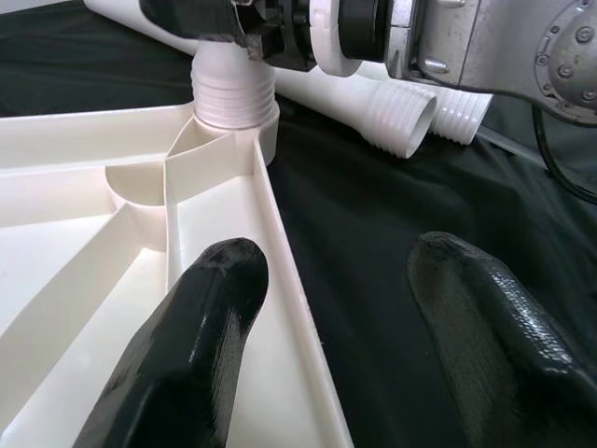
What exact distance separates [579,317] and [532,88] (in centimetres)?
16.0

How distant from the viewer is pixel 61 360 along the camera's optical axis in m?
0.171

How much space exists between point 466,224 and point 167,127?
0.214m

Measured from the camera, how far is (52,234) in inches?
8.64

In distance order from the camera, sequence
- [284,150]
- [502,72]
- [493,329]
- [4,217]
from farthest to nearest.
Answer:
[284,150]
[4,217]
[502,72]
[493,329]

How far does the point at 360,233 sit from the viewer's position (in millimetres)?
254

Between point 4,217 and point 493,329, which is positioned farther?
point 4,217

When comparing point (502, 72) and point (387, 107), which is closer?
point (502, 72)

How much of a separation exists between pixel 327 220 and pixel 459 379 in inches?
7.50

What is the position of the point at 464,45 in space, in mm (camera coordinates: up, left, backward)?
(68, -62, -145)

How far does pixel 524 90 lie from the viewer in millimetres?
147

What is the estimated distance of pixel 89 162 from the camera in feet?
0.765

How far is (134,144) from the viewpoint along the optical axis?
23.9cm

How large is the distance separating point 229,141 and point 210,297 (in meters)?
0.193

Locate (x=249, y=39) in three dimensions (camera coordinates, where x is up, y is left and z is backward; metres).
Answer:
(0.081, 0.023, -0.168)

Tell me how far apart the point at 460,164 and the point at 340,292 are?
16.9 cm

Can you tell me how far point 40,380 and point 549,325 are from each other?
0.623ft

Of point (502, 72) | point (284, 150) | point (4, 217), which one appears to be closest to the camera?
point (502, 72)

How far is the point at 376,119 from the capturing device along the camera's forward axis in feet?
0.932

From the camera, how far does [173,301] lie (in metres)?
0.068

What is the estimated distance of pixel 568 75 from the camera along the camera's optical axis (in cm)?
13.7

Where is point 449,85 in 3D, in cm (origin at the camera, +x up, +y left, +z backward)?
(5.7, -6.1, -15.7)

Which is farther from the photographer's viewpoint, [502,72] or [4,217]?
[4,217]
